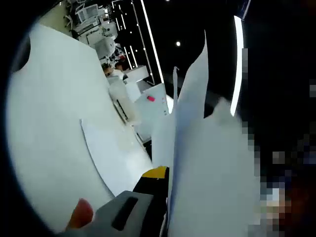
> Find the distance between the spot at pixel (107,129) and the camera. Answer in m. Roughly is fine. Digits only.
0.35
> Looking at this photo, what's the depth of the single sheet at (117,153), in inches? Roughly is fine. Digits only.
12
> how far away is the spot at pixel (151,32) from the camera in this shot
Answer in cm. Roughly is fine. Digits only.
302
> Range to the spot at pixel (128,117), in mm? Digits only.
961
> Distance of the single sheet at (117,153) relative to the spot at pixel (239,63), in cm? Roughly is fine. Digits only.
198
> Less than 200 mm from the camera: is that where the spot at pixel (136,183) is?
no
